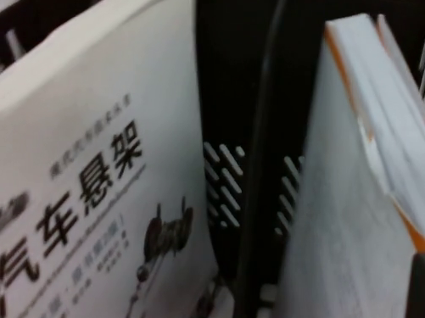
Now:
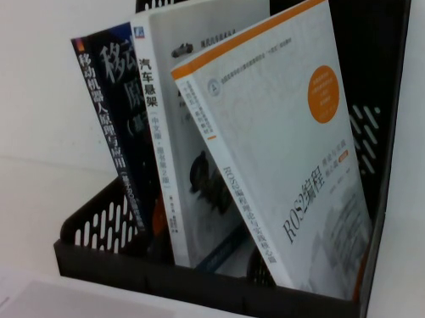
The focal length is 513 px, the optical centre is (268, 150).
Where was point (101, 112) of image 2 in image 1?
out of view
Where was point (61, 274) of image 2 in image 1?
out of view
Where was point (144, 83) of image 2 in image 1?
out of view
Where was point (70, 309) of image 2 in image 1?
out of view
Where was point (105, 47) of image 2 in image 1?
out of view
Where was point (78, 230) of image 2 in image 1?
out of view
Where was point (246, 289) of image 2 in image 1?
out of view
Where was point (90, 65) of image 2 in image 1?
out of view
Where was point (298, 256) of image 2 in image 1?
out of view
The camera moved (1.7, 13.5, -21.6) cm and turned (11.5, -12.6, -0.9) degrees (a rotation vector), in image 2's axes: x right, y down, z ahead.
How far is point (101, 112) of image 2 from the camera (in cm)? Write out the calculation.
In image 1: out of view, so can't triangulate
Depth by eye ≈ 42.3 cm
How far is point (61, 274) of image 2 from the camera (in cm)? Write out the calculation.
In image 1: out of view, so can't triangulate
Depth by eye ≈ 42.8 cm
